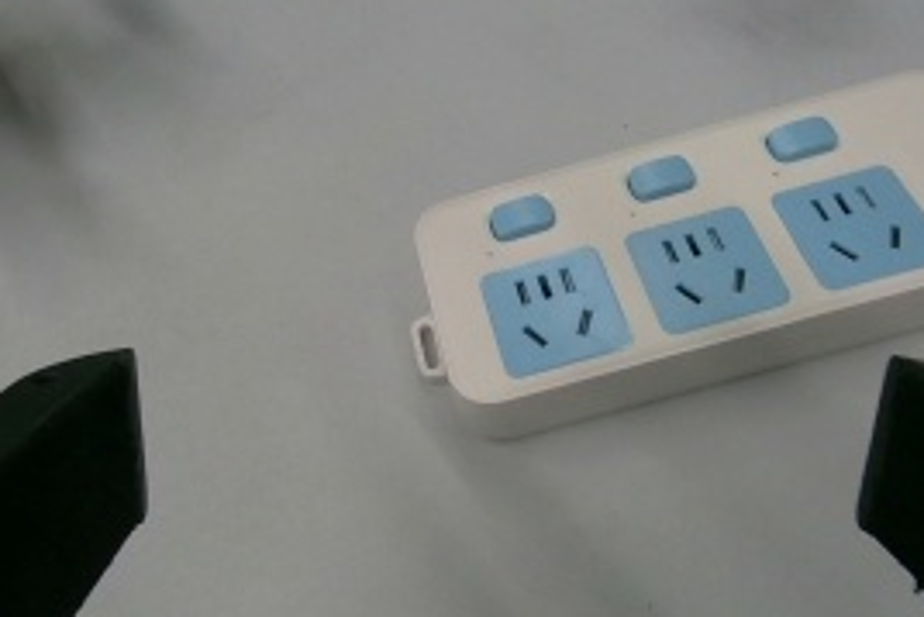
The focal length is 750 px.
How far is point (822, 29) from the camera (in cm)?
27.4
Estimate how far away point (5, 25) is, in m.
0.390
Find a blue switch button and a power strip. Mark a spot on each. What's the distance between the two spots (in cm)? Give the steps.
Blue switch button: pixel (660, 177), depth ≈ 21.7 cm
Power strip: pixel (808, 229), depth ≈ 20.1 cm
Gap in the image plane ≈ 3.9 cm
Depth gap = 21.7 - 20.1 = 1.6 cm
Total distance = √(gap in the image plane² + depth gap²) = √(3.9² + 1.6²) = 4.2 cm
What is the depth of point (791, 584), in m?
0.184
